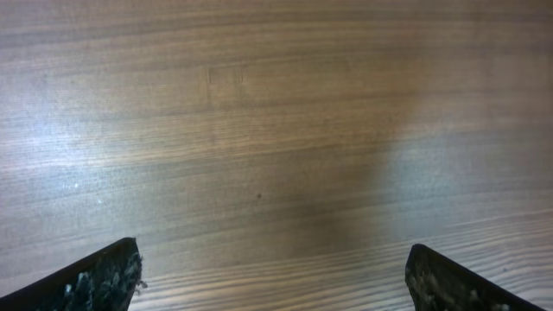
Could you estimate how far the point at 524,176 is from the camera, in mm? 383 mm.
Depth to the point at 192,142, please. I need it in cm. 31 cm.
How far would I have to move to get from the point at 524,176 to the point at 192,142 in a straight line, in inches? 17 in.
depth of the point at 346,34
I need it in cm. 35 cm.
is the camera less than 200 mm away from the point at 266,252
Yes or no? No.
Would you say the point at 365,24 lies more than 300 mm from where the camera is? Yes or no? Yes.
